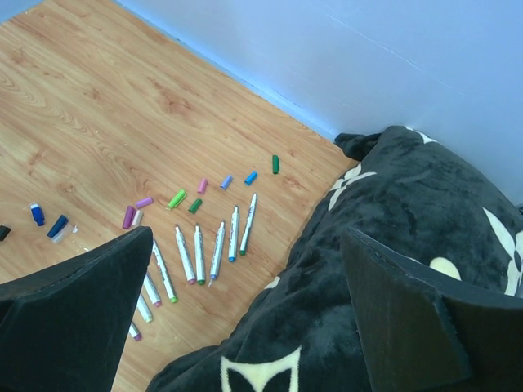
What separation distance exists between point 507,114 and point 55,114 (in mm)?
830

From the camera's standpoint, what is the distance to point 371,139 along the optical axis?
2.249 ft

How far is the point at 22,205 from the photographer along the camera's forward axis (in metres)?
0.551

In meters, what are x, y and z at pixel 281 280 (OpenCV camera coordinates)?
(0.034, 0.133, 0.489)

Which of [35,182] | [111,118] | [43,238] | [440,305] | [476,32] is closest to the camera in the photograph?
[440,305]

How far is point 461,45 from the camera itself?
19.04 inches

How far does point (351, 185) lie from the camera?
56.1cm

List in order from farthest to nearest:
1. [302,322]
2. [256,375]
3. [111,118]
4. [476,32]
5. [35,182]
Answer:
1. [111,118]
2. [35,182]
3. [476,32]
4. [302,322]
5. [256,375]

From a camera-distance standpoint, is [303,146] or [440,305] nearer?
[440,305]

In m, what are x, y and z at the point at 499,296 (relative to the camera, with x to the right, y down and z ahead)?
(0.055, 0.024, 0.072)

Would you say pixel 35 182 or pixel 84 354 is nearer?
pixel 84 354

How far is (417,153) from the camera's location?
544mm

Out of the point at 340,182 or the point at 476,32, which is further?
the point at 340,182

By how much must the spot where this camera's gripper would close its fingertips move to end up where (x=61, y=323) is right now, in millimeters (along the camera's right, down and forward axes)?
(-46, 15, -67)

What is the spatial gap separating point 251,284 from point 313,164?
0.969 feet

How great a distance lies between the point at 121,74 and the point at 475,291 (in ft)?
2.583

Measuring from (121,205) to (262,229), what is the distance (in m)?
0.264

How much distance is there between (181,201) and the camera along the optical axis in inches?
23.92

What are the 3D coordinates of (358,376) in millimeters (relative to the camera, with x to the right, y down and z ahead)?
(111, 205, 353)

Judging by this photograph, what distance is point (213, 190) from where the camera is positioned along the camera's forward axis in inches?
24.85

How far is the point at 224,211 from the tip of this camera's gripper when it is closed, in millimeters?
471

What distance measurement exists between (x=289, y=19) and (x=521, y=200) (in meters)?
0.575

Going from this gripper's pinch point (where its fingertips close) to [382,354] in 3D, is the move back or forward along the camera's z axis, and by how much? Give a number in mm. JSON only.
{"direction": "back", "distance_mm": 48}

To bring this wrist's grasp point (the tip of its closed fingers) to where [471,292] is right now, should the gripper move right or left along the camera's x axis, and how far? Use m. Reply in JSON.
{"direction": "right", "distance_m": 0.057}

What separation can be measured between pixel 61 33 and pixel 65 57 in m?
0.076

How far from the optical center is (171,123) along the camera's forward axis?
0.680 meters

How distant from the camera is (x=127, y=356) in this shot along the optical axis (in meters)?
0.484
